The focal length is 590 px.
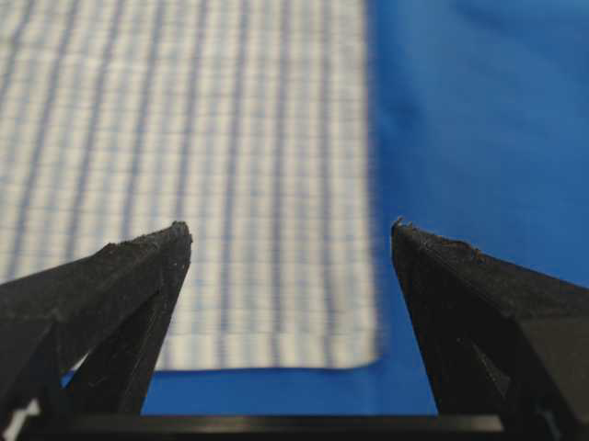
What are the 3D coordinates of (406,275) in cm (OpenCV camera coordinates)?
(3.1, 1.5, 15.1)

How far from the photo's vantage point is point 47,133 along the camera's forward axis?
0.33m

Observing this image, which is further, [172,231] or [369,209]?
[369,209]

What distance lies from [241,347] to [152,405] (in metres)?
0.05

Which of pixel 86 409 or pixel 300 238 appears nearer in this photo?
pixel 86 409

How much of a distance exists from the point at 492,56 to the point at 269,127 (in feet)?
0.54

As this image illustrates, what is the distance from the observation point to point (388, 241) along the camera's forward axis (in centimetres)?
32.7

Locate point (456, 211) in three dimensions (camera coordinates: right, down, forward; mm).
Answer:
(100, -3, 339)

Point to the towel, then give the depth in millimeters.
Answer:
(213, 165), 336 millimeters

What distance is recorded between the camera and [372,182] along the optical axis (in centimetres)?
34.2

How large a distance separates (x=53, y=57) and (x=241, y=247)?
16.8cm

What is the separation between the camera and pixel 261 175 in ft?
1.11

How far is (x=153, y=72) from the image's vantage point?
359 millimetres

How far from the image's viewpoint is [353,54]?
381 millimetres

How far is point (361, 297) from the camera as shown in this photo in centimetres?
31.1

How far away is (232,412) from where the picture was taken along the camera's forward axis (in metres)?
0.28

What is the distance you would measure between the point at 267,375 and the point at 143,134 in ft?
0.51
